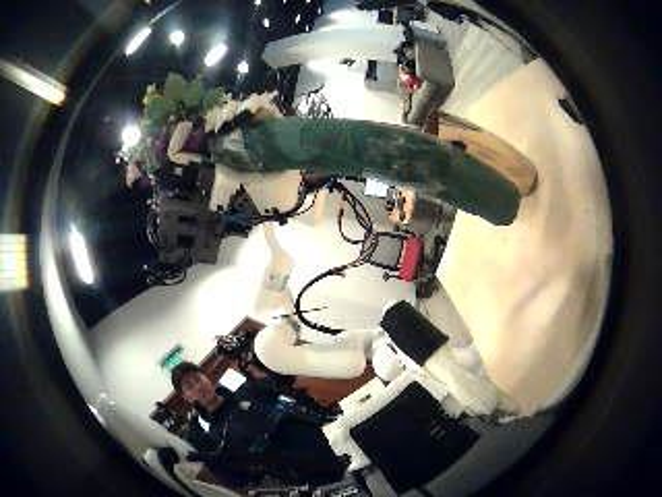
Operator: Which object lies further away from the lens, the spot at pixel <363, 278> or the spot at pixel <416, 266>?
[A] the spot at pixel <363, 278> [B] the spot at pixel <416, 266>
Robot: A
Operator: What distance separates the spot at pixel <315, 371> from the camera?
[A] 2.1 feet [B] 1.0 feet
Robot: B
Operator: Depth estimate for the spot at pixel <365, 301>, please.
[A] 1.7 feet [B] 6.5 feet [C] 3.3 feet [D] 0.8 feet
Robot: B
Operator: In three-dimensional space, how far apart are the spot at pixel <365, 301> and the spot at pixel <315, 371>?
[A] 13.1 feet [B] 6.0 feet
Robot: B
Operator: When you look at this picture and think about how far things are from the camera, which would you say is nearer, the spot at pixel <224, 303> or the spot at pixel <313, 384>?
[A] the spot at pixel <224, 303> [B] the spot at pixel <313, 384>
Robot: B
Operator: how far away is the spot at pixel <191, 276> from the spot at pixel <416, 266>
[A] 34.9 feet [B] 10.1 feet [C] 18.8 feet
Robot: B
Operator: how far apart the spot at pixel <224, 303> and the spot at pixel <363, 278>
[A] 9.4 feet [B] 14.1 feet [C] 21.3 feet [D] 6.2 feet
Robot: D
Operator: Find the distance between the spot at pixel <191, 276> and the camera.
[A] 6.4 feet [B] 19.1 feet [C] 9.2 feet [D] 13.2 feet
Robot: A
